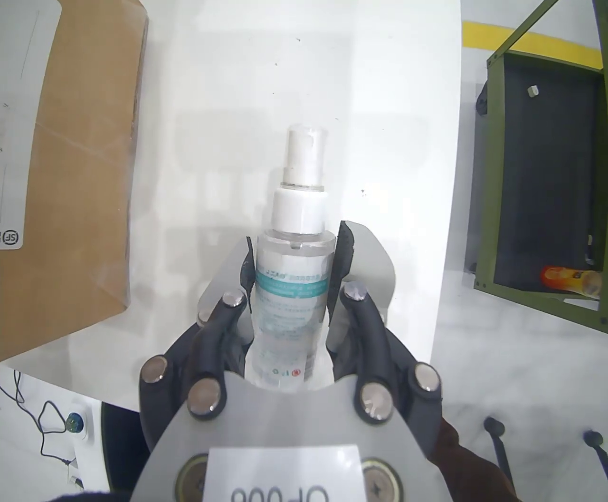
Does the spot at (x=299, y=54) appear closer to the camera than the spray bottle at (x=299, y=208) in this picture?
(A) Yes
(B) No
(B) No
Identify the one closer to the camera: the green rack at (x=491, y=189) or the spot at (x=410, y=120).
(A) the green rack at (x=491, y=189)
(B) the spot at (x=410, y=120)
(B) the spot at (x=410, y=120)
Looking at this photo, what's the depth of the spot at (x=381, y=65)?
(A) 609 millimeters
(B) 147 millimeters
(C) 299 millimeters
(B) 147 millimeters
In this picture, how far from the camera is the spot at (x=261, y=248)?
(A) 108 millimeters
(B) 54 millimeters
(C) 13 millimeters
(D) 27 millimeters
(A) 108 millimeters
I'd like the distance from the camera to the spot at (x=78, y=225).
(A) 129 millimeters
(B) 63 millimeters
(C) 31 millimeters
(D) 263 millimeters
(A) 129 millimeters
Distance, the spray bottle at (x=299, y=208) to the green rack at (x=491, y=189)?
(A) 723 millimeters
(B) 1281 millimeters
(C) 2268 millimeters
(A) 723 millimeters
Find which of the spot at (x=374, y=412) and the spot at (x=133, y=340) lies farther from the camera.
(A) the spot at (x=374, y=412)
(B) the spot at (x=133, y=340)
(B) the spot at (x=133, y=340)
